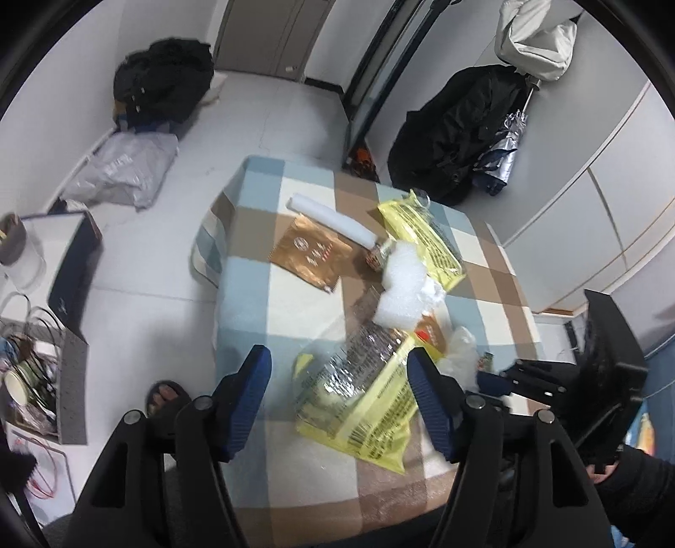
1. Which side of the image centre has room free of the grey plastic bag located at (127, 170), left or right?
right
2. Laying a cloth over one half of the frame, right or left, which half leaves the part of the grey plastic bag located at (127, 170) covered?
left
